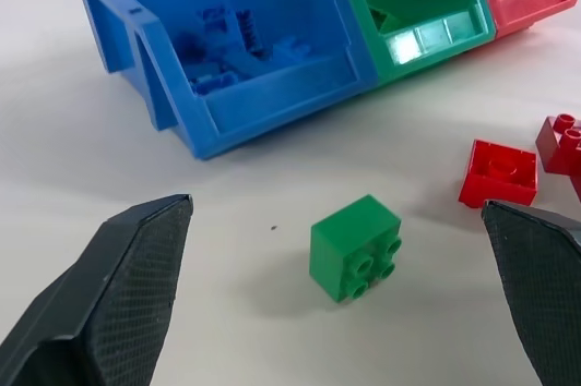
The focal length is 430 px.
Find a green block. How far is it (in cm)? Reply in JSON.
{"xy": [355, 243], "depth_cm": 16.7}
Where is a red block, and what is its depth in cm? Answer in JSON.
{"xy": [500, 172], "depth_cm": 21.5}
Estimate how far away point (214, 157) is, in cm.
25.2
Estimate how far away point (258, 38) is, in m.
0.325
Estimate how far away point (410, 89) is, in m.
0.311
